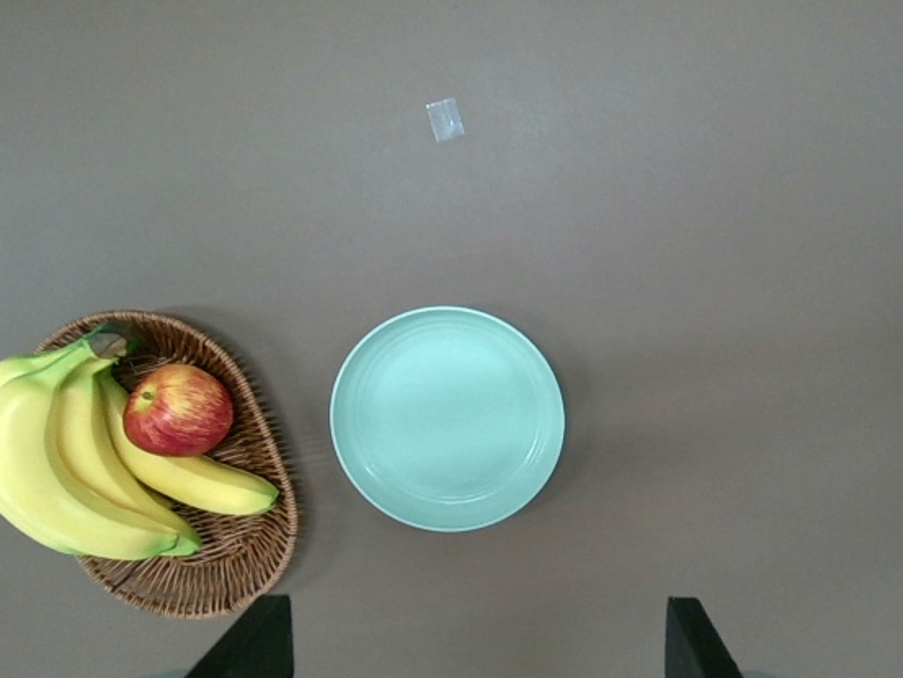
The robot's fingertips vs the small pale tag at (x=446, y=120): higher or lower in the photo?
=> The robot's fingertips are lower in the photo.
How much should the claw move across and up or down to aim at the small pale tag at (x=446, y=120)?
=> To point right at the small pale tag at (x=446, y=120), I need to shift 5.1 centimeters left and 23.4 centimeters up.
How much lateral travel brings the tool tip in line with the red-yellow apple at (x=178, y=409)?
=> The left-right offset of the red-yellow apple at (x=178, y=409) with respect to the end effector is 25.1 centimeters left.
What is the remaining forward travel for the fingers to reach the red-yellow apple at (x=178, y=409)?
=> The fingertips would draw level with the red-yellow apple at (x=178, y=409) after a forward move of 31.6 centimeters.
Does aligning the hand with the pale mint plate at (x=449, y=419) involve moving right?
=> Nope.
